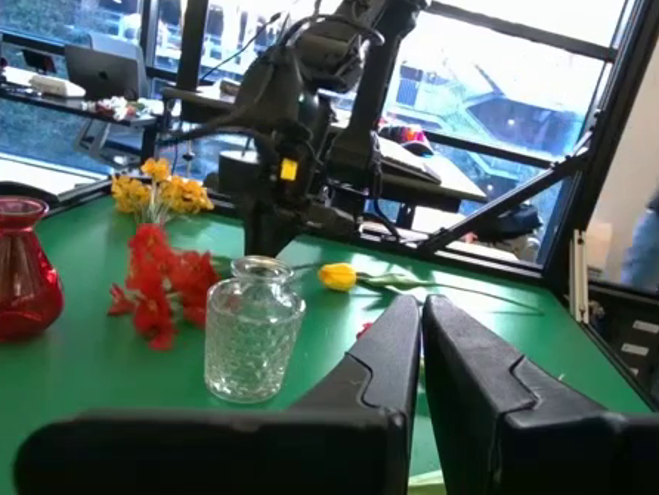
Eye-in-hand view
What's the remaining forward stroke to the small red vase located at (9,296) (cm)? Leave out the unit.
22.1
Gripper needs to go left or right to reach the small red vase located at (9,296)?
left
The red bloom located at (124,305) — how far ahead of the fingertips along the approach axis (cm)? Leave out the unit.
30.1
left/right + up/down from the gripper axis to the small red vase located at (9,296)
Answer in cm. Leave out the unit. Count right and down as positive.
(-28.7, 11.0)
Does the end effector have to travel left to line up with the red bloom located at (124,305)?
Yes.
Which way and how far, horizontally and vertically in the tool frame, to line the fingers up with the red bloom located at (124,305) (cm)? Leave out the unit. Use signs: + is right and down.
(-24.9, 16.0)
